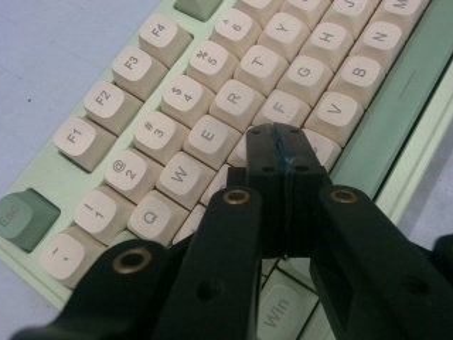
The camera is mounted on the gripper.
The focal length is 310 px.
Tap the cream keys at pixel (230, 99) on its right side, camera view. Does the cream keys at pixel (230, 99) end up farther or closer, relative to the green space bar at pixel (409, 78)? farther
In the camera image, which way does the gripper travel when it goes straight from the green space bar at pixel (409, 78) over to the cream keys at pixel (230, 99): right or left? left
